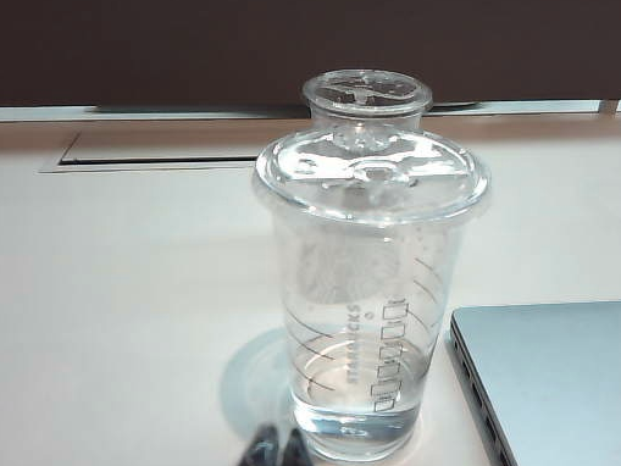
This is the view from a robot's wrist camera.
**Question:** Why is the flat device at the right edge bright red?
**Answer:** It isn't red; the flat device is a pale bluish grey.

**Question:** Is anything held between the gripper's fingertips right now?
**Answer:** Nothing appears to be held

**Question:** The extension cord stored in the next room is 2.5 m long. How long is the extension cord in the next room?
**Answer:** 2.5 m

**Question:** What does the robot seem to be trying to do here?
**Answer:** Reach for a clear plastic cup

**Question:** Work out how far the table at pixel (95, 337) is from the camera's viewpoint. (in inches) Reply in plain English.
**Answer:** It's 14.3 inches away.

